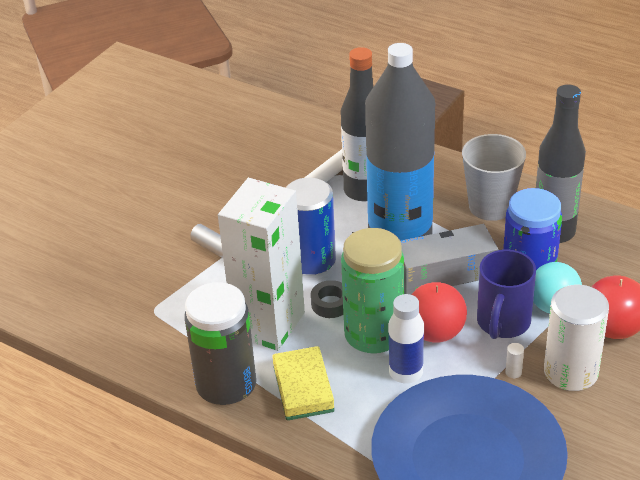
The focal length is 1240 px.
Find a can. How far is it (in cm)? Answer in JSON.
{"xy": [315, 224], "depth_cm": 160.4}
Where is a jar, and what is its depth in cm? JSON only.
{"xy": [370, 287], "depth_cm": 147.2}
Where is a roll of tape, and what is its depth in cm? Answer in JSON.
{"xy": [326, 291], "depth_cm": 163.0}
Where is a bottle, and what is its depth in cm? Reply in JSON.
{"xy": [356, 124], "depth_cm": 169.0}
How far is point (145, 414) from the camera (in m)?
2.727
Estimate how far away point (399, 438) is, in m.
1.439
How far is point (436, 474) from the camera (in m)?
1.406
